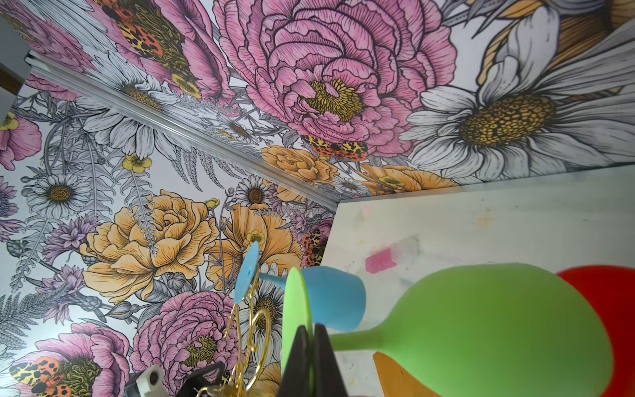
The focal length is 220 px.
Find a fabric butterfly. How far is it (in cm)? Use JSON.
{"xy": [351, 151], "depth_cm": 51.0}
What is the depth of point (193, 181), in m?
0.720
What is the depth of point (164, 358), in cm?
68.2
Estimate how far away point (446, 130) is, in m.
0.342
